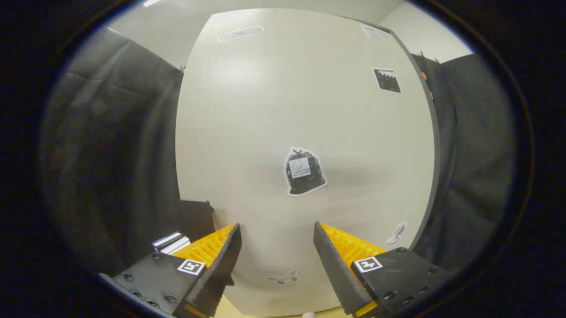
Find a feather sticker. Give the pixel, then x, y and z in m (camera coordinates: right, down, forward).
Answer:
(397, 233), at (0.150, 0.109, 0.149)

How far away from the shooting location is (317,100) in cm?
15.8

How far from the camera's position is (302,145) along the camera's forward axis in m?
0.16

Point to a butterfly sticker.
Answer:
(281, 280)

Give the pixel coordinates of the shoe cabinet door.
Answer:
(267, 141)

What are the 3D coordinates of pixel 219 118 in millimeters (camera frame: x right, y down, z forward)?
(-68, -50, 159)

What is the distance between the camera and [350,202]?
0.501 ft

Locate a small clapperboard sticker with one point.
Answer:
[386,80]

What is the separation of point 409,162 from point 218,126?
22.8 cm

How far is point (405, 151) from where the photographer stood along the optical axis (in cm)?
15.5

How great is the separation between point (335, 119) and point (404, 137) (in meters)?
0.10

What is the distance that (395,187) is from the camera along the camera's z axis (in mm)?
153

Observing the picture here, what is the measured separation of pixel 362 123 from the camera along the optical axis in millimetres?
156

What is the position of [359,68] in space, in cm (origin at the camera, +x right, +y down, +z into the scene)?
(9.9, -13.5, 15.9)

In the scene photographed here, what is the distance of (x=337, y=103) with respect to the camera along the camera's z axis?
158 mm

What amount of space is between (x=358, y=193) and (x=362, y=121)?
89mm

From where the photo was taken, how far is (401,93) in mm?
157

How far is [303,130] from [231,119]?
0.248 ft

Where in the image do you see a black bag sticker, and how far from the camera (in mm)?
(304, 171), 155 mm
